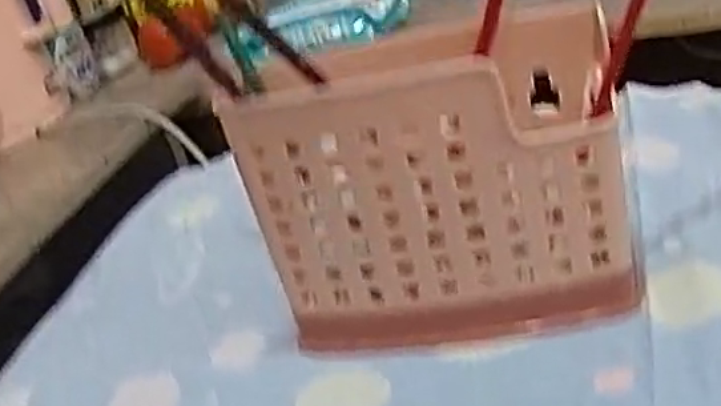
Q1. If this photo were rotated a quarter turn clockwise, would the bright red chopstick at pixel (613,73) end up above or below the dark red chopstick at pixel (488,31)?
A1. Below.

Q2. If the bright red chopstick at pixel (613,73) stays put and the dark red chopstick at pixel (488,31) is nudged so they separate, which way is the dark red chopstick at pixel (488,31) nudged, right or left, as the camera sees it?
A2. Left.

